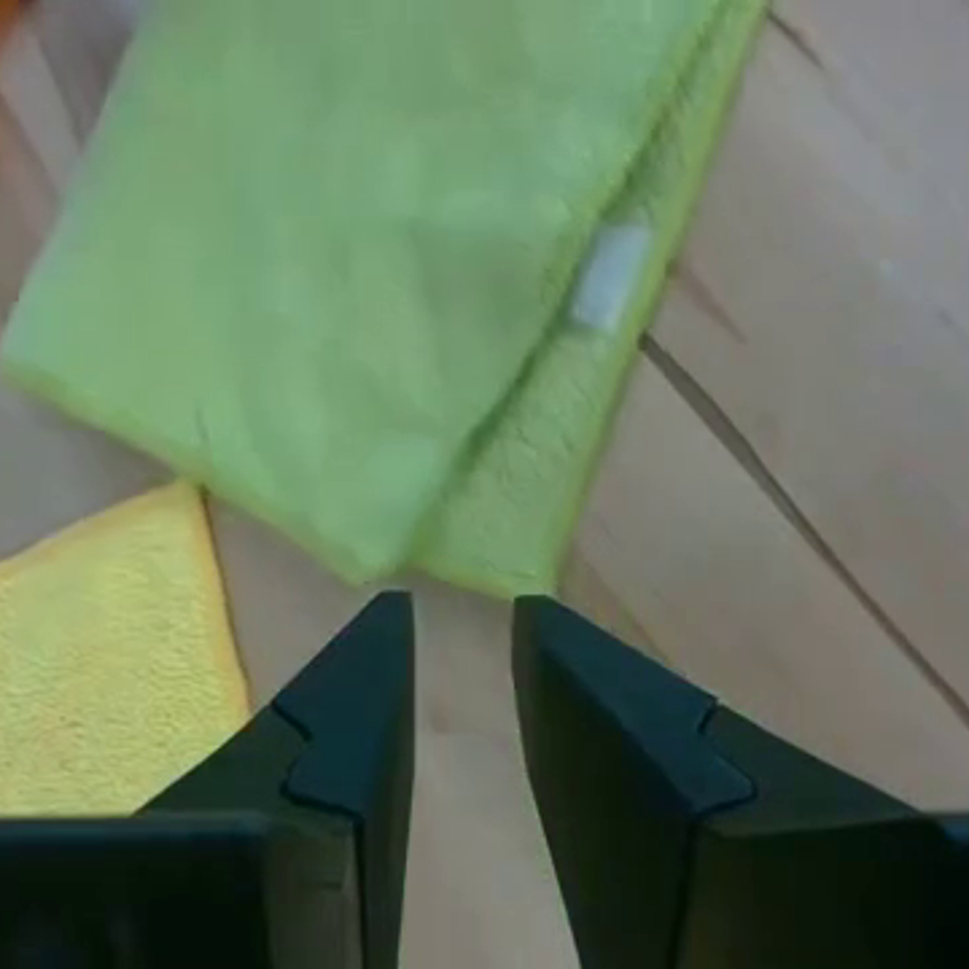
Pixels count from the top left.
vertical error from the gripper axis to the soft yellow microfiber towel near [20, 687], wrist view (metres)	down: 0.074
hand lateral shift for the soft yellow microfiber towel near [20, 687] (metres)	left: 0.110
measured fingertip distance to the green towel near [337, 300] (metres)	0.108
gripper advance to level with the soft yellow microfiber towel near [20, 687] (metres)	0.097
